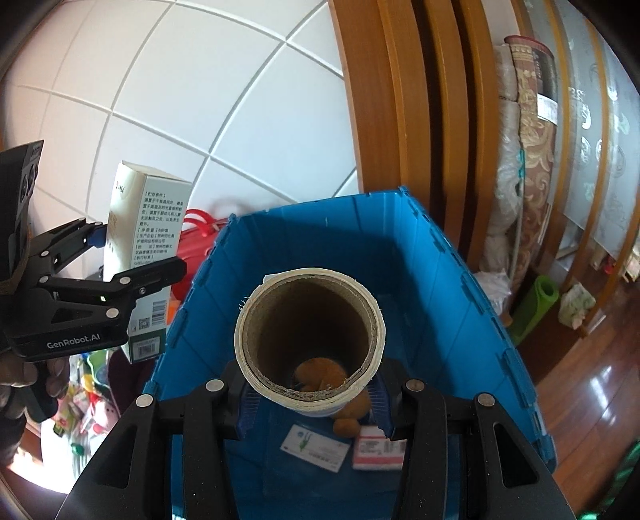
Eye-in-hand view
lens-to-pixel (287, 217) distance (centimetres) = 55.0
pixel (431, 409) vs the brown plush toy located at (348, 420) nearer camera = pixel (431, 409)
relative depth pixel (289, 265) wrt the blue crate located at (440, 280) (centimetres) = 25.4
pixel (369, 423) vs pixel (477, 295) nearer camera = pixel (477, 295)
